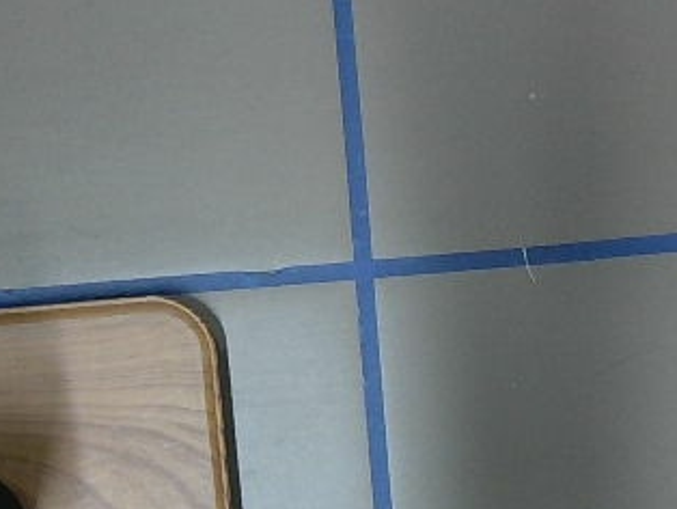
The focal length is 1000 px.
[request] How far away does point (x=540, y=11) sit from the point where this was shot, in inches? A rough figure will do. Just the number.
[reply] 21
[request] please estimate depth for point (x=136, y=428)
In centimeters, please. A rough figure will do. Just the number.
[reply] 54
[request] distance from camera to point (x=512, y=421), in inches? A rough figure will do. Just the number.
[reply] 21
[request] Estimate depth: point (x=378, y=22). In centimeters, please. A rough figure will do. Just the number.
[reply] 53
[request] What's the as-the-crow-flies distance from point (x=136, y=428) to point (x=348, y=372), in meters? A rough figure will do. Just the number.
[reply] 0.12
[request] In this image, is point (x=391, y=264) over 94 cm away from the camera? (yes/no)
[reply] No.
